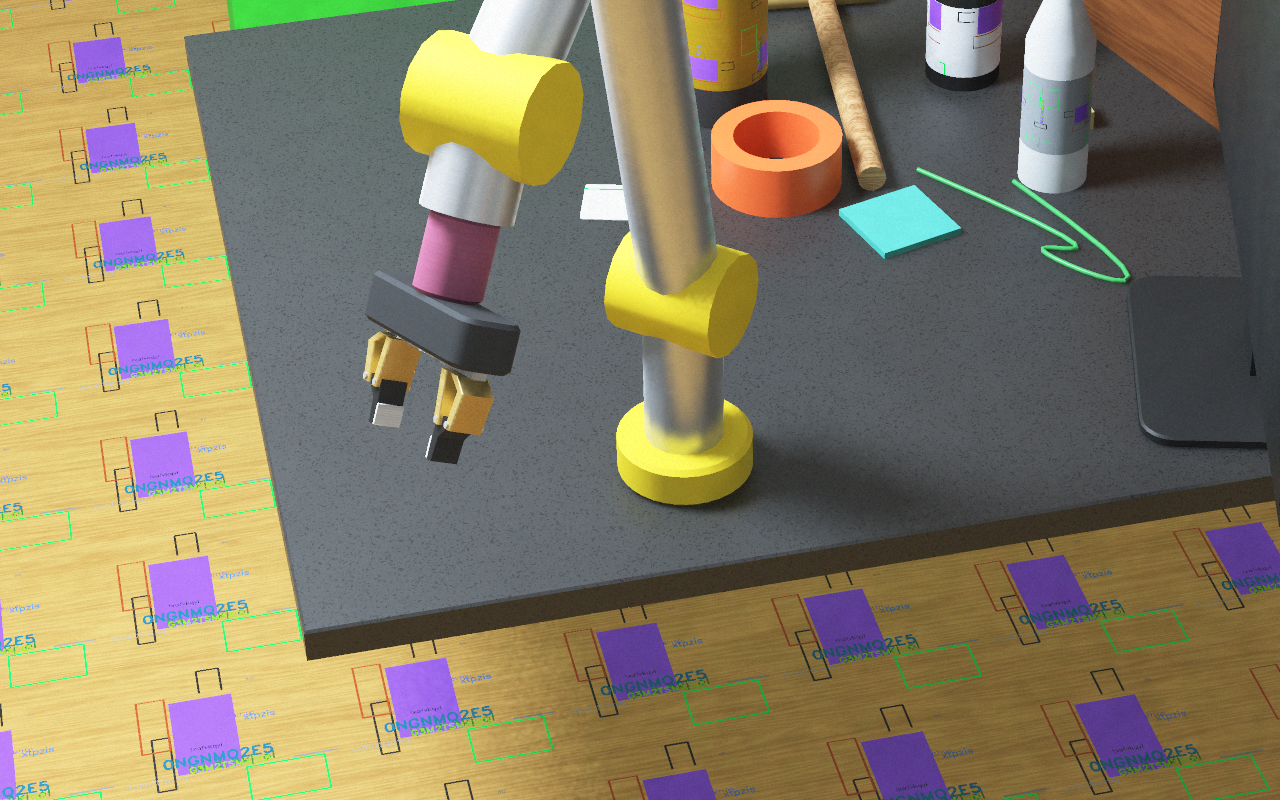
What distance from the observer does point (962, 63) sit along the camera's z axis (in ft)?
9.18

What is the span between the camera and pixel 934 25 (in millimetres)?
2793

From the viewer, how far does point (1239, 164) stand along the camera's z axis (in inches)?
97.15

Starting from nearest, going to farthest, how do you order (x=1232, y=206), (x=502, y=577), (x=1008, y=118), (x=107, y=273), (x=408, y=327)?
(x=408, y=327) < (x=502, y=577) < (x=1232, y=206) < (x=1008, y=118) < (x=107, y=273)

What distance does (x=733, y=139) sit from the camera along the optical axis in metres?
2.68

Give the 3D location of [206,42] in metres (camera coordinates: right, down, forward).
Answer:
(-0.411, -0.339, 2.920)

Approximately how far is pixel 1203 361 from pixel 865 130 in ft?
1.36

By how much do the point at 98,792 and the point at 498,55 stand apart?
145.4 cm

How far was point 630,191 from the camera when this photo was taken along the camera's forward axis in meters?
2.19

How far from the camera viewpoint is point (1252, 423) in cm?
240.6

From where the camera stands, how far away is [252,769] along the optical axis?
317.6 centimetres

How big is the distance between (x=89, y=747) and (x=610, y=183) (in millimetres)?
922

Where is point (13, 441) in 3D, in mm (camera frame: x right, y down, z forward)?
(-737, 49, 3619)

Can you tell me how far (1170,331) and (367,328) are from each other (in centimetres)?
65.9

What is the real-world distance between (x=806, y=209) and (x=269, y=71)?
1.811ft

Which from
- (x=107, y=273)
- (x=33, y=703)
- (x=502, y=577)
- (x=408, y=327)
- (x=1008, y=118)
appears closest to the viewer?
(x=408, y=327)

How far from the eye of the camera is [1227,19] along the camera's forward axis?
101.14 inches

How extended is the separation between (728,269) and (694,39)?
52.8 cm

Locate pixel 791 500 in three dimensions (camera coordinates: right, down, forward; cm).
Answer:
(11.6, 7.7, 236.1)

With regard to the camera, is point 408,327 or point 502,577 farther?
point 502,577

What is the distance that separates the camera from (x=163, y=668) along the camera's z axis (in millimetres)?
3301

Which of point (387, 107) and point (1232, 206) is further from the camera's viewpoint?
point (387, 107)

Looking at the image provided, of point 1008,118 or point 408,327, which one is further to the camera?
point 1008,118
